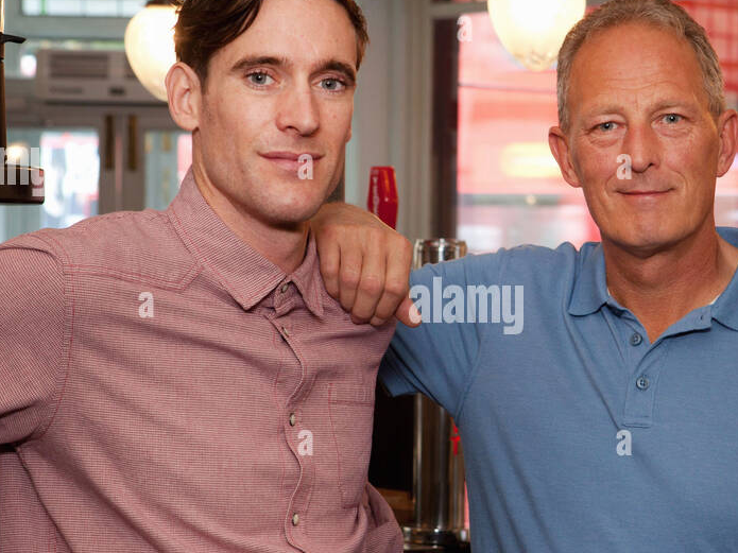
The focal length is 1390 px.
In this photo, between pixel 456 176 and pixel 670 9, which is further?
pixel 456 176

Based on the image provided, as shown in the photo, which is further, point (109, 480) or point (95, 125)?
point (95, 125)

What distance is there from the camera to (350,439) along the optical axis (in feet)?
4.58

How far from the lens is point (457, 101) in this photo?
23.4 feet

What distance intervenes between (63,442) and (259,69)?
0.39 meters

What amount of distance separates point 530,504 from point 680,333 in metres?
0.25

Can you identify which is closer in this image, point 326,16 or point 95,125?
point 326,16

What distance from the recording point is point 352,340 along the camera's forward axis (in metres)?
1.45

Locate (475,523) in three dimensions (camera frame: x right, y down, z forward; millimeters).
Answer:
(125, 292, 1625)

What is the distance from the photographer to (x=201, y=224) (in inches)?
53.8

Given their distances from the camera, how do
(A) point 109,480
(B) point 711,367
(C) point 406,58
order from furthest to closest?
(C) point 406,58
(B) point 711,367
(A) point 109,480

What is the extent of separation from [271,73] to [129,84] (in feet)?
19.6

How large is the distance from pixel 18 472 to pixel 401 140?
19.1 ft

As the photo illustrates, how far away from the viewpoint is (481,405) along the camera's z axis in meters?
1.60

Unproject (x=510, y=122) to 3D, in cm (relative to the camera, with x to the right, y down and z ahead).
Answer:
(71, -77, 698)

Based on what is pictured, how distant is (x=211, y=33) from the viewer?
1.35 metres

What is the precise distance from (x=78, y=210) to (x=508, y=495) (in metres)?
6.03

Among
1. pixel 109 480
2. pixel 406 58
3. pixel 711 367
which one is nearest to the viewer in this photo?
pixel 109 480

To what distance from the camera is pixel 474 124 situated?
7066mm

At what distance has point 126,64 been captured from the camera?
23.3 ft

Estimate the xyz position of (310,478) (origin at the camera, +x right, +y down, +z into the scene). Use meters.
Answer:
(-0.06, 0.19, 1.34)

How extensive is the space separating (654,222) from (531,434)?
273 mm

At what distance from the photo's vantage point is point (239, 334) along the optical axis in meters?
1.34
